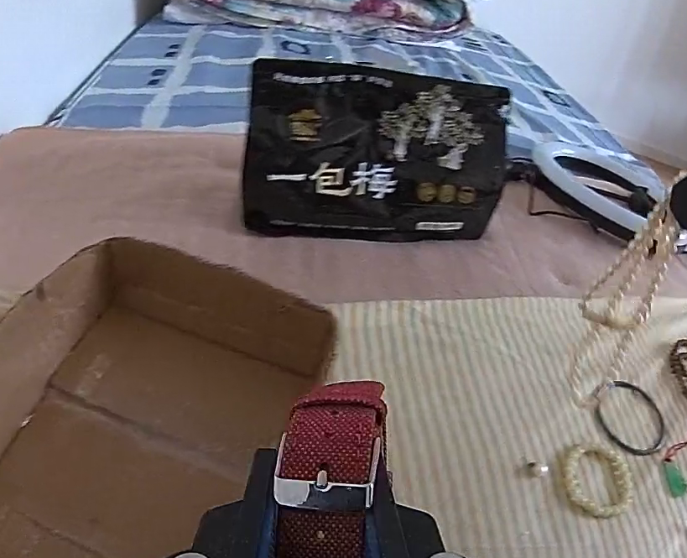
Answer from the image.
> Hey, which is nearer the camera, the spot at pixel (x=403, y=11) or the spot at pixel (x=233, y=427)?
the spot at pixel (x=233, y=427)
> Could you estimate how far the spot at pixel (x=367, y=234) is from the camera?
approximately 46.7 cm
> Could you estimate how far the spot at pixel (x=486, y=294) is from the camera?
approximately 44.2 cm
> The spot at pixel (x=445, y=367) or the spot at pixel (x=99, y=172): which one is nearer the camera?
the spot at pixel (x=445, y=367)
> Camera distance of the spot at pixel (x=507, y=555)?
approximately 26.1 cm
